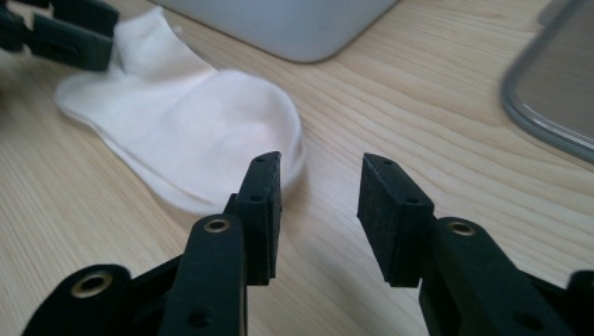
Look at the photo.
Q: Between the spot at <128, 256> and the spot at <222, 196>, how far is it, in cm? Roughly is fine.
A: ~5 centimeters
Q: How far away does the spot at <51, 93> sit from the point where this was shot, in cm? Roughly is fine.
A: ~22 centimeters
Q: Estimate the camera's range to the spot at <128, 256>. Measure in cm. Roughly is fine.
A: ~14 centimeters
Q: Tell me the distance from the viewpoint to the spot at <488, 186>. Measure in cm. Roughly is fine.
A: ~14 centimeters
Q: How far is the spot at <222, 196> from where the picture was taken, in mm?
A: ~147 millimeters
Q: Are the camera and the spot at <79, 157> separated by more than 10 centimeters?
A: yes
